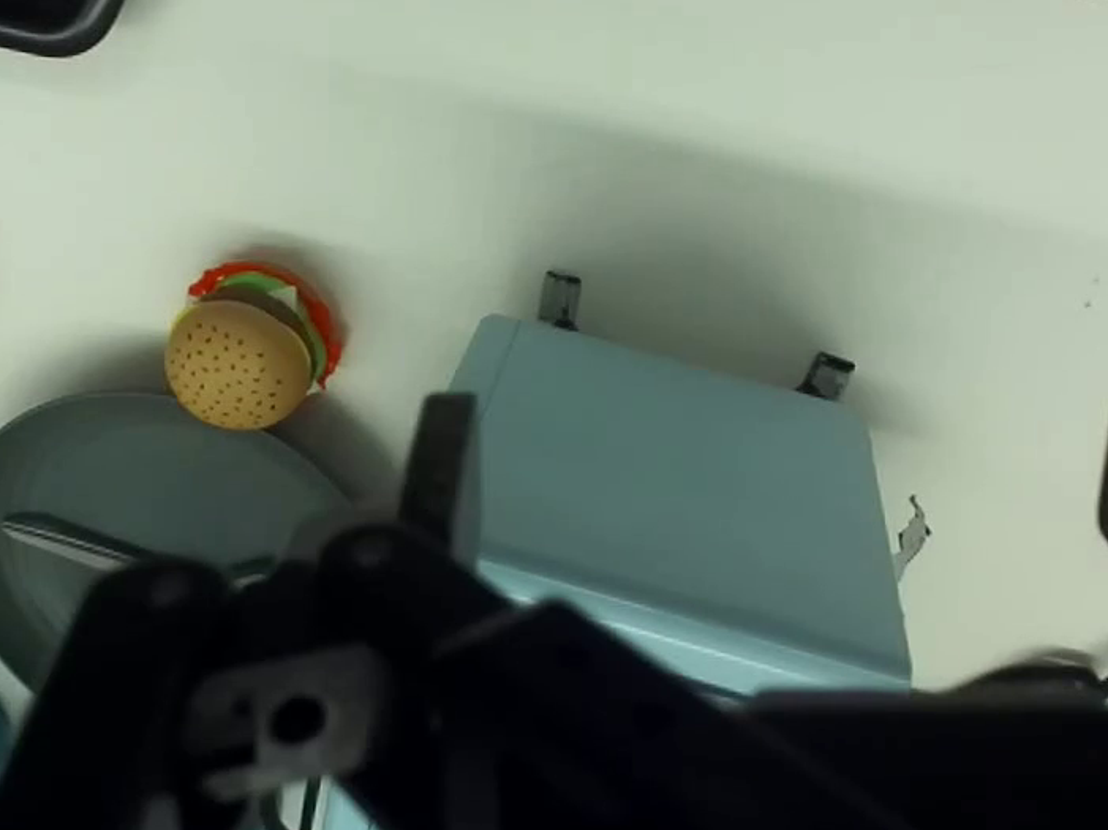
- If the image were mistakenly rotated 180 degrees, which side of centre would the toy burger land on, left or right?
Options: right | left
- right
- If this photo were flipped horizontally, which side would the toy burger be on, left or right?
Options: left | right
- right
